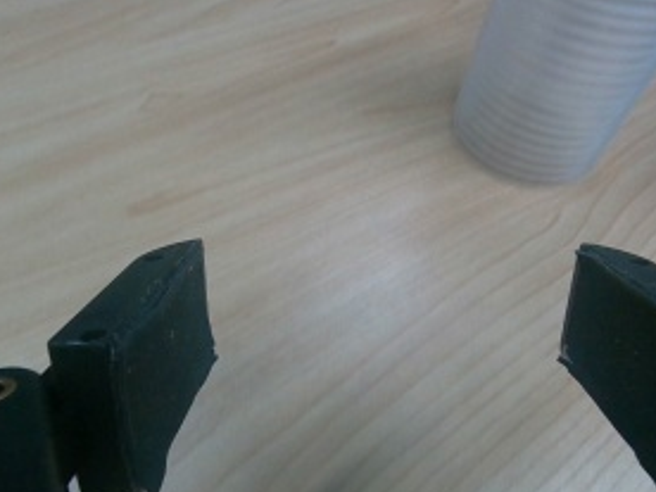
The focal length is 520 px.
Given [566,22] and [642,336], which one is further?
[566,22]

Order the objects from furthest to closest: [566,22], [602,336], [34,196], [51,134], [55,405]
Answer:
[51,134] → [34,196] → [566,22] → [602,336] → [55,405]

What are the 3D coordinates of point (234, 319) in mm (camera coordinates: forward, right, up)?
(177, -32, -25)

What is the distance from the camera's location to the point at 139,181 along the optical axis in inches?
8.38

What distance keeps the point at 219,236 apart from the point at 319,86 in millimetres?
106

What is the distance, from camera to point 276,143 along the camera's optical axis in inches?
9.15

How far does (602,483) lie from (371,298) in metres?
0.092

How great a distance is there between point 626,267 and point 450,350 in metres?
0.095

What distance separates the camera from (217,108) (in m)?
0.245

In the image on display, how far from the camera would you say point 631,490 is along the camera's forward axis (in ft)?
0.492

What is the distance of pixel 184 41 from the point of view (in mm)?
277

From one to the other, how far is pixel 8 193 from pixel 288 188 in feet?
0.359

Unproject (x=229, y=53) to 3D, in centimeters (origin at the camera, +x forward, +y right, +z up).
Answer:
(27.3, -5.1, 10.1)

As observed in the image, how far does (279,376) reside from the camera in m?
0.165

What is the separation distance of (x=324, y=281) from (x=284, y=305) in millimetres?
18

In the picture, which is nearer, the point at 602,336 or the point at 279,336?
the point at 602,336

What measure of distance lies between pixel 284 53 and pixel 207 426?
0.655 feet

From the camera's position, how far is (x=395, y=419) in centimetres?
15.9

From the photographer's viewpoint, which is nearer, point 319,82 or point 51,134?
point 51,134

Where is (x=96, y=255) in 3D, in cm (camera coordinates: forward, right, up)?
(18.9, -8.4, -0.4)

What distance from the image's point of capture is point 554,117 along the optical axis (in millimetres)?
195

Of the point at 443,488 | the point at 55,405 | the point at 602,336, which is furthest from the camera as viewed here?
the point at 443,488

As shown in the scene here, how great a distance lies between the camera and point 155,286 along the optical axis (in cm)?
8.1
